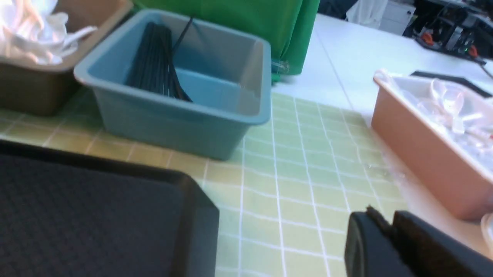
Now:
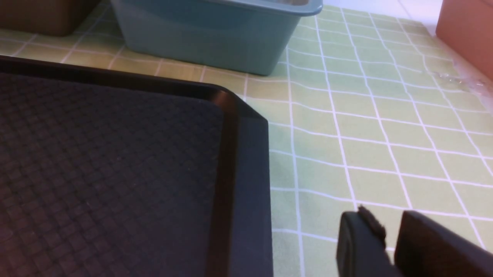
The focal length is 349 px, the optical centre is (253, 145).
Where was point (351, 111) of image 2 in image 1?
[292, 196]
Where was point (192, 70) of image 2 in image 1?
[160, 154]
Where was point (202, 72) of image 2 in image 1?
[169, 157]
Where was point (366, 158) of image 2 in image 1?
[299, 241]
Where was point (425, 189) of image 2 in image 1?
[344, 271]
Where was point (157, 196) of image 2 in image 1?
[120, 275]
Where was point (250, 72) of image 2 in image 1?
[211, 156]
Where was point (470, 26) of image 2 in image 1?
[395, 126]
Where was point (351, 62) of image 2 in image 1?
[297, 150]
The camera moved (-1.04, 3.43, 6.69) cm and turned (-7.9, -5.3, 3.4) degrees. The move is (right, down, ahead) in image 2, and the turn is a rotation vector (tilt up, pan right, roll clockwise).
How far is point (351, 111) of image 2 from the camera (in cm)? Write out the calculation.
Match in image 1: (292, 196)
Lens distortion: small
With the camera's turn undone = (292, 196) rotated by (7.9, 5.3, -3.4) degrees = (326, 145)
Shift in y = 145 - 111 = 34 px
Pixels from centre = 145 - 145 = 0 px
Depth = (focal length · move down - pixels from centre · move ahead) / shift = (349 · 3.43 - 0 · 6.69) / 34 = (1197.07 - 0) / 34 = 1197.07 / 34 = 35.2 cm
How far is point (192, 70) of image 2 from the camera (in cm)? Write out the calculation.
Match in image 1: (160, 154)
Lens distortion: small
With the camera's turn undone = (160, 154) rotated by (7.9, 5.3, -3.4) degrees = (193, 110)
Shift in y = 110 - 70 = 40 px
Pixels from centre = 110 - 145 = -35 px
Depth = (focal length · move down - pixels from centre · move ahead) / shift = (349 · 3.43 - (-35) · 6.69) / 40 = (1197.07 - (-234.15)) / 40 = 1431.22 / 40 = 35.8 cm
